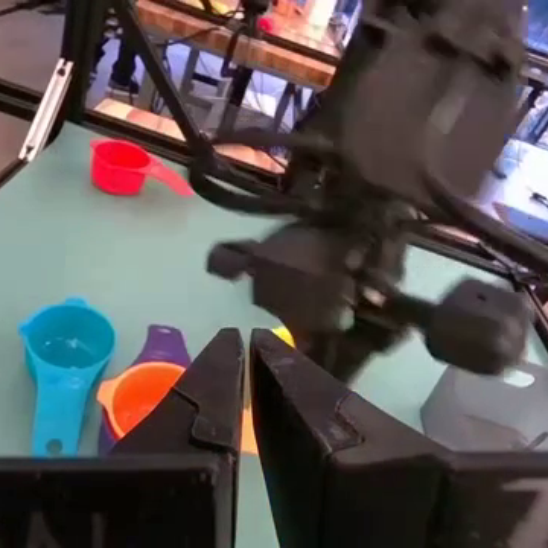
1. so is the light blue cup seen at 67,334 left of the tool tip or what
yep
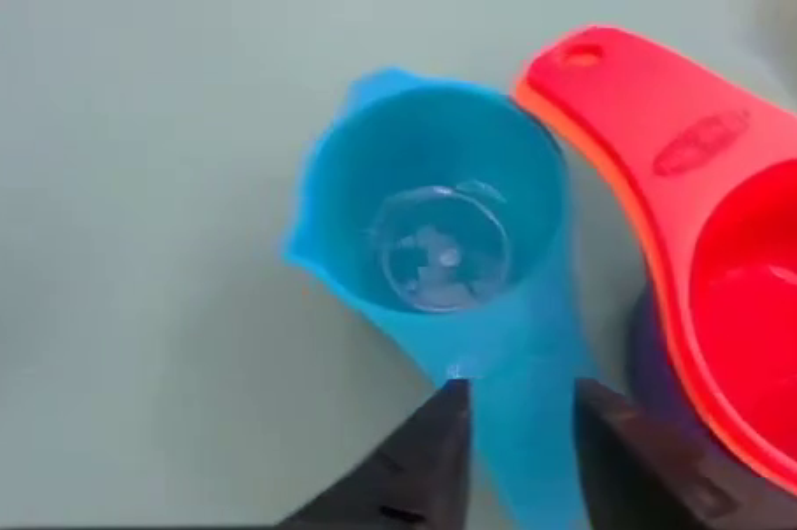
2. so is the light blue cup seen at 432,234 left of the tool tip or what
yep
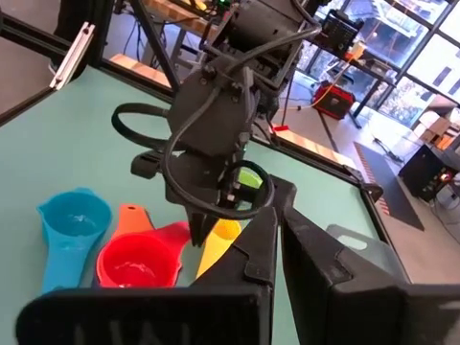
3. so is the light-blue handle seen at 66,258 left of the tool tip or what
yep
